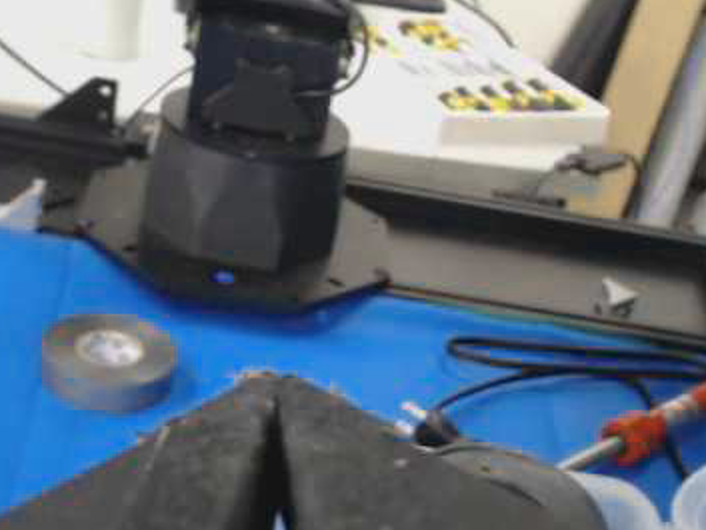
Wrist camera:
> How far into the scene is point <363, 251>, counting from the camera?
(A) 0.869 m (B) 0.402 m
A
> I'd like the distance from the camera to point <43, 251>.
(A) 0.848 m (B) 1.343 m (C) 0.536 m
A
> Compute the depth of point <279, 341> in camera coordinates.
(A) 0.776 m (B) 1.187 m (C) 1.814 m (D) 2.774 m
A
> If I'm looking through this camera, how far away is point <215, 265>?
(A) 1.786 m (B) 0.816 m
B
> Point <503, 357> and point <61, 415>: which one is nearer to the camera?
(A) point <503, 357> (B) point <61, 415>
B
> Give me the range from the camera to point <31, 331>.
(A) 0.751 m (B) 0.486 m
A
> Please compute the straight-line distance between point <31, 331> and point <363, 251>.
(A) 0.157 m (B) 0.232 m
B
